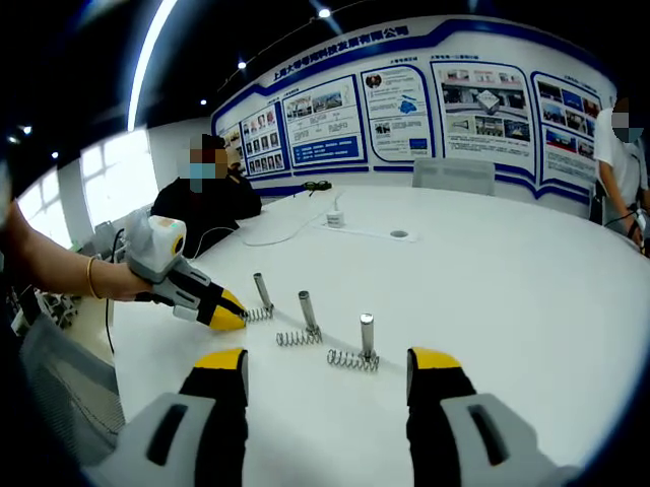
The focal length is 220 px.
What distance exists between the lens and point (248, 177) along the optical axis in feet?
12.143

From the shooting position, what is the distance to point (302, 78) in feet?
6.907

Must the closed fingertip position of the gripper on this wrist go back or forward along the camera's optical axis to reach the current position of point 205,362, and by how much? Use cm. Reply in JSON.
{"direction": "back", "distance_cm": 4.7}

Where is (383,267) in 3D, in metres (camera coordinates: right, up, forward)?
(0.093, -0.029, 0.358)

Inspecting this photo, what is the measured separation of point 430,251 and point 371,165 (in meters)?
2.099

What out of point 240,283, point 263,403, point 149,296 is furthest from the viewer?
point 240,283

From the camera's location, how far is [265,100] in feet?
8.566

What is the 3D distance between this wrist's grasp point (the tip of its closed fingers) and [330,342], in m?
0.111

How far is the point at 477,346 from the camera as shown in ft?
0.577

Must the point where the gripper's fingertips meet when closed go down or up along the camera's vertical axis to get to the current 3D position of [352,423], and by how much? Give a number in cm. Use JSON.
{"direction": "down", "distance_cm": 8.4}

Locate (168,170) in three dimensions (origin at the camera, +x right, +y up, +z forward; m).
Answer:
(-3.422, 1.701, 3.357)

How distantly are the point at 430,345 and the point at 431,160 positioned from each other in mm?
999

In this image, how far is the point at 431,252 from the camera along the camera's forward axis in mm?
380

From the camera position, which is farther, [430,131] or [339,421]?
[430,131]

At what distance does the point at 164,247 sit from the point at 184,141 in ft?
16.579

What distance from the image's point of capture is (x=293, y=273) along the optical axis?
0.378 meters

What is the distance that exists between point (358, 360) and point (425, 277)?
18.1cm

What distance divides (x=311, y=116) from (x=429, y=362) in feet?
9.462

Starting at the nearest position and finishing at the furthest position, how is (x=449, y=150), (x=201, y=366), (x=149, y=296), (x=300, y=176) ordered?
1. (x=201, y=366)
2. (x=149, y=296)
3. (x=449, y=150)
4. (x=300, y=176)

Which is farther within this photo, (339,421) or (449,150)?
(449,150)

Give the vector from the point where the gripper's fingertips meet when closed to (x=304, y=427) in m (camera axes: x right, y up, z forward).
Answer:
(-0.025, -0.090, 0.010)

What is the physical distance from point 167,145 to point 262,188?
8.408ft

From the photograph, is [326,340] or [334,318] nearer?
[326,340]

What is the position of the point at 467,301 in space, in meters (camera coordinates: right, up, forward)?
(0.190, -0.070, 0.242)

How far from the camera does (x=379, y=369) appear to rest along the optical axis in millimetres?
185

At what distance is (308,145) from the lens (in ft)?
8.508

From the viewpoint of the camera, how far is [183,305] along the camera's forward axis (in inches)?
8.12
